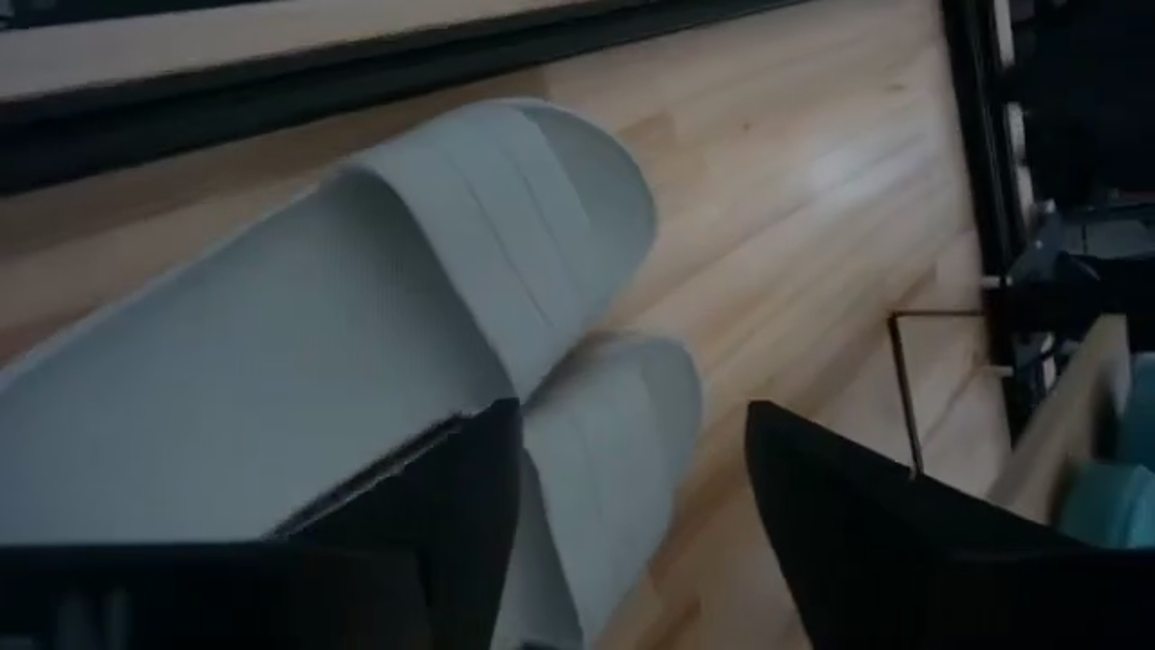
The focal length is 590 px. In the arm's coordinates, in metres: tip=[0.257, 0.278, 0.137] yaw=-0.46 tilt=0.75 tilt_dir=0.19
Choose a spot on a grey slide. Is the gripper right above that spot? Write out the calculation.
Grey slide: pixel (390, 307)
Going straight down, the gripper lands at: (411, 405)
Offset right in the image ~ -0.010 m
Offset up in the image ~ 0.033 m
Image right, in the arm's axes = (cos(yaw), sin(yaw)) = (cos(-0.46), sin(-0.46)) = (0.896, -0.444)
Image up, in the arm's axes = (-sin(yaw), cos(yaw)) = (0.444, 0.896)
Move = offset right * image right + offset up * image up = -0.010 * (0.896, -0.444) + 0.033 * (0.444, 0.896) = (0.006, 0.034) m
Target = tip + move = (0.257, 0.278) + (0.006, 0.034) = (0.263, 0.312) m
Length of the move = sqrt(0.006**2 + 0.034**2) = 0.035 m
Lined up (within 0.02 m)? 0.035 >= 0.02, so no
